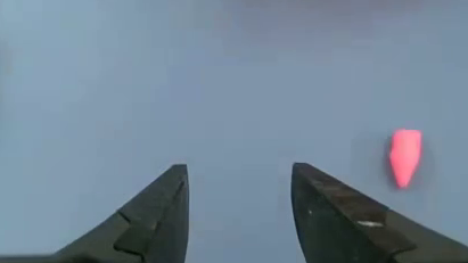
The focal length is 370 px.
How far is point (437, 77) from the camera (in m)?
0.182
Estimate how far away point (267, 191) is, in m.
0.179
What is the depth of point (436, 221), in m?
0.161
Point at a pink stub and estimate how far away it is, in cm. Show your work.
Location: (408, 137)
Edges: (405, 130), (405, 187)
Apparent span = 187 - 130 = 57 px
Real span ~ 2.5 cm
Depth = focal length * real span / apparent span = 370 * 2.5 / 57 = 16.2 cm
